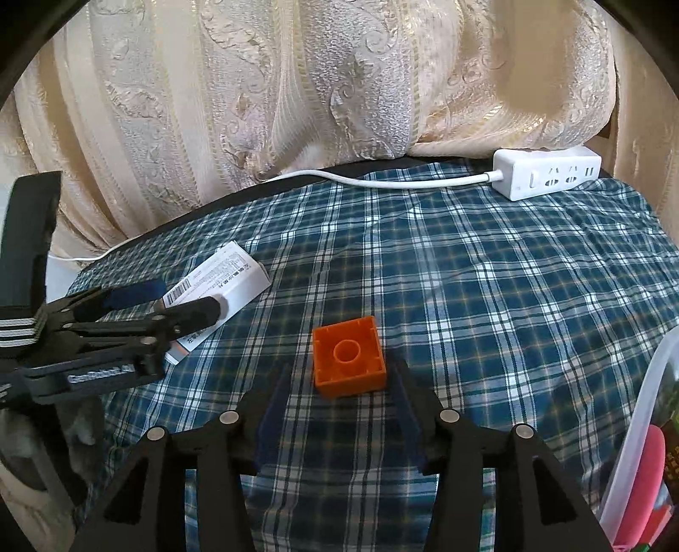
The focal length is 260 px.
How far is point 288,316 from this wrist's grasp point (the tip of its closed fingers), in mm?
61

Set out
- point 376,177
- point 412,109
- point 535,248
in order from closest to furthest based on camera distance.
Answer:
point 535,248 < point 412,109 < point 376,177

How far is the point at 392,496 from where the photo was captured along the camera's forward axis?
0.089 meters

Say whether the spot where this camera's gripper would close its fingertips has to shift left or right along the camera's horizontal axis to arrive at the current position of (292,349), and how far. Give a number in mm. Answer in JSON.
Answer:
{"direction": "left", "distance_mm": 31}

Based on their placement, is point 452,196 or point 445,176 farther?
point 445,176

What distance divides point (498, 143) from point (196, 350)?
322mm

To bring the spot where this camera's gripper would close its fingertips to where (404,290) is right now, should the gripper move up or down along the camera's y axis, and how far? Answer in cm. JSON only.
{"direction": "up", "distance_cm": 4.2}

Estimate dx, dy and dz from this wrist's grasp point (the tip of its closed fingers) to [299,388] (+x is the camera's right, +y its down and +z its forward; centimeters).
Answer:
(-2.4, 1.3, 0.7)

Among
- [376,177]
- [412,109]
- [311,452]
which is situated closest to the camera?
[311,452]

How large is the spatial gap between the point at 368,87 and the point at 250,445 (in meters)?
0.267

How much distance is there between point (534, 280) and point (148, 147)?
483 mm

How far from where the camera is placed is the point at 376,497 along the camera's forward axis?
0.295 feet

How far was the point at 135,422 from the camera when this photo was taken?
0.137 m

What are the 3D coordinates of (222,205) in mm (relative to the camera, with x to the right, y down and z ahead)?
(-175, -137, 338)

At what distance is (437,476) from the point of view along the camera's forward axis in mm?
89

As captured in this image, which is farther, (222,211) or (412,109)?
(222,211)

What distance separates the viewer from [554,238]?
157mm

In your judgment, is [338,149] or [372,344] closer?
[372,344]

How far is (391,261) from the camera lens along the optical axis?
0.594 ft

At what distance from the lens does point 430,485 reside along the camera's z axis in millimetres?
87

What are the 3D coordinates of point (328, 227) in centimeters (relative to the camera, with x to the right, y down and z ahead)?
(-1.1, -6.3, 22.5)

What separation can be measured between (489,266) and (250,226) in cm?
23.7

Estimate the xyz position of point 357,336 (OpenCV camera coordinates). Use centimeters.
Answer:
(0.8, 1.8, 12.5)

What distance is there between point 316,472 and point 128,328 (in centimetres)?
11.3

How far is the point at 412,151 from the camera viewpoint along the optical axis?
0.839 ft

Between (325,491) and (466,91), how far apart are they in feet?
1.248

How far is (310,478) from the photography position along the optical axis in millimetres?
102
